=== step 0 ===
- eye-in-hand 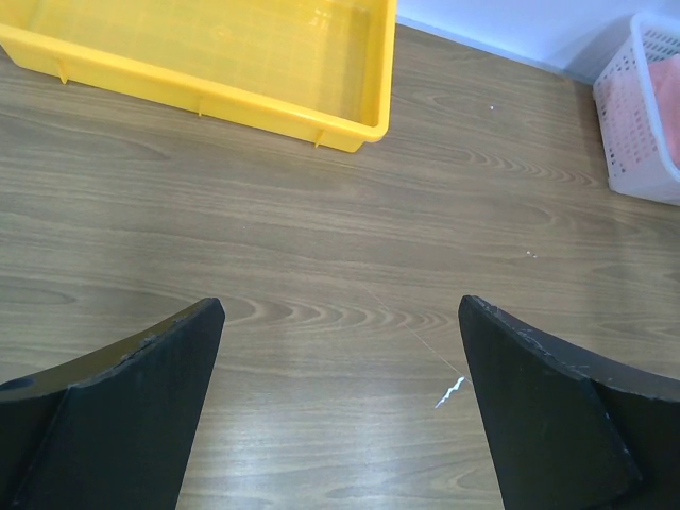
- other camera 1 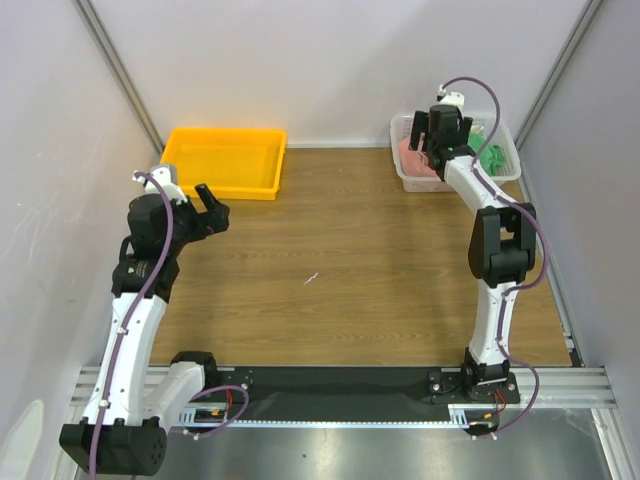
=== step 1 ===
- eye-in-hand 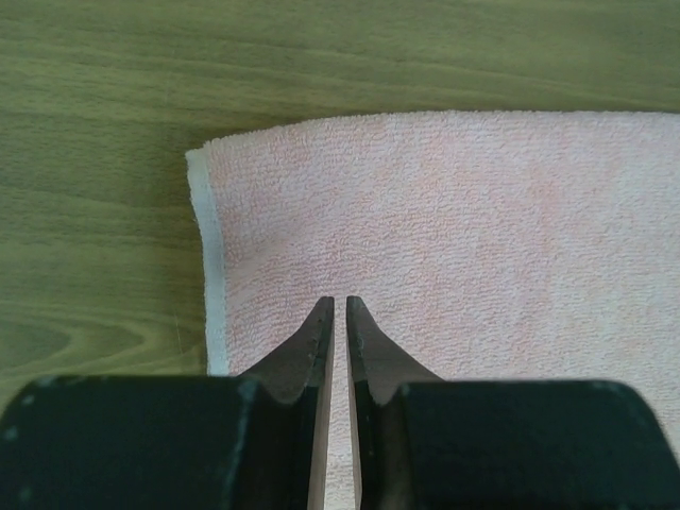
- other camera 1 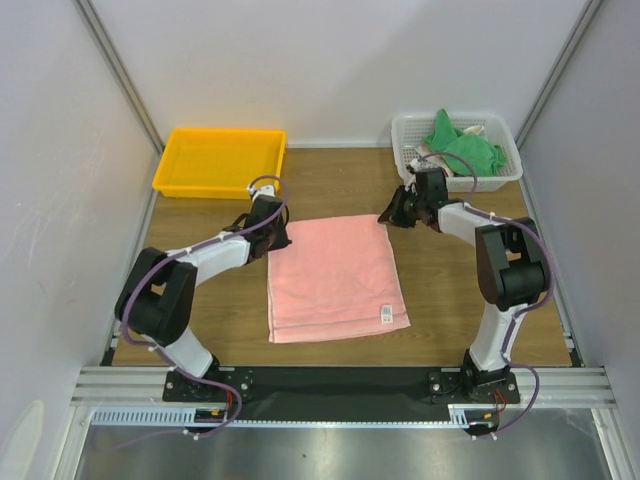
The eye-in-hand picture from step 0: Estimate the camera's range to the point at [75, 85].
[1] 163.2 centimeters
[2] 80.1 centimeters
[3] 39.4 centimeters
3
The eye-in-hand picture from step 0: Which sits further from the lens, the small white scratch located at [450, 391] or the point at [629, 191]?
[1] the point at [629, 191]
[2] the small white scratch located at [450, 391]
1
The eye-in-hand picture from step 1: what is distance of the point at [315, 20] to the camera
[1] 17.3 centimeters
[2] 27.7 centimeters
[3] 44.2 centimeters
1
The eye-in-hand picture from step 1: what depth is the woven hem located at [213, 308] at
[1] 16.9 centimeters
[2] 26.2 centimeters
1
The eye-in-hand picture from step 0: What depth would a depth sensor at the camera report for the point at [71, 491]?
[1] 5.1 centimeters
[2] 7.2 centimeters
2
